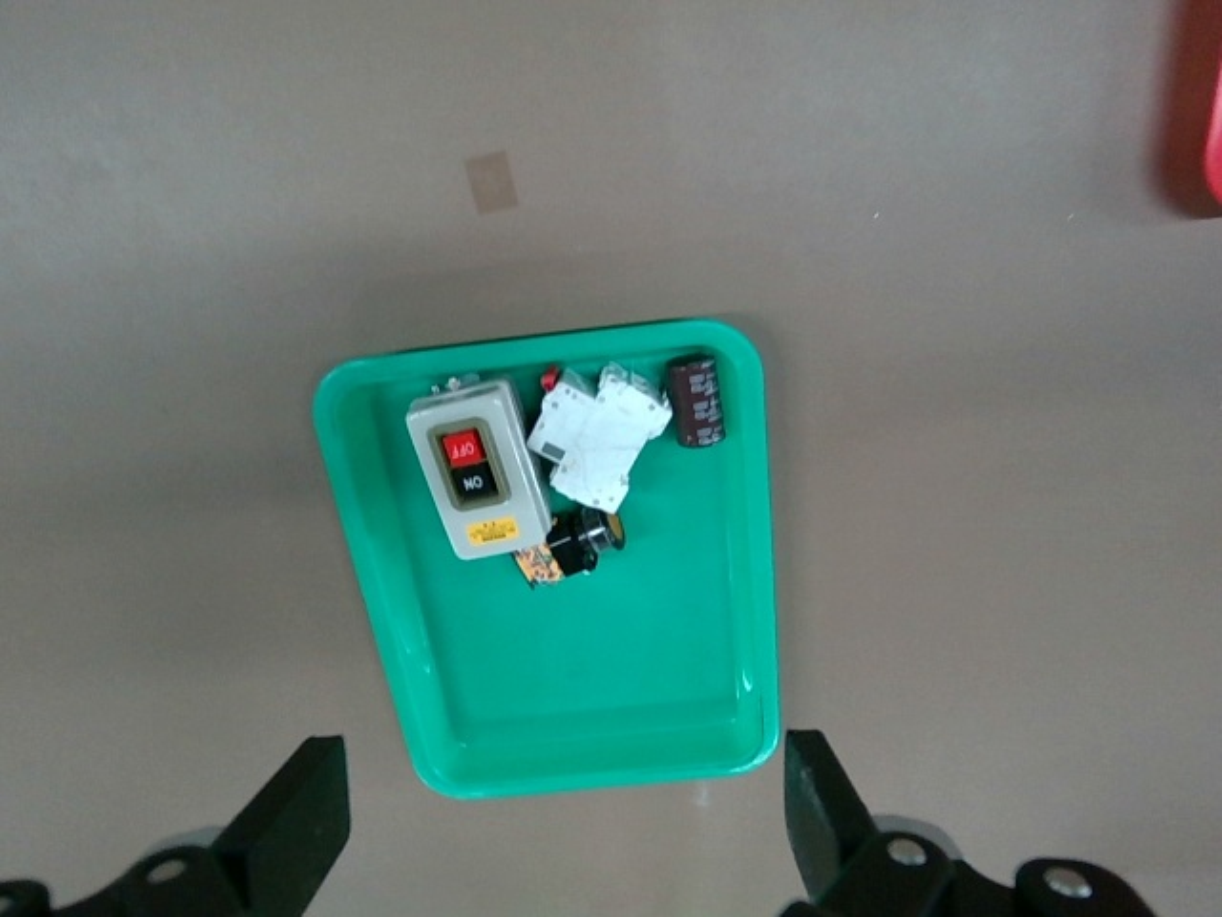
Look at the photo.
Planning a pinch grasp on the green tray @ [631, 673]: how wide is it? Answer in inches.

10.4

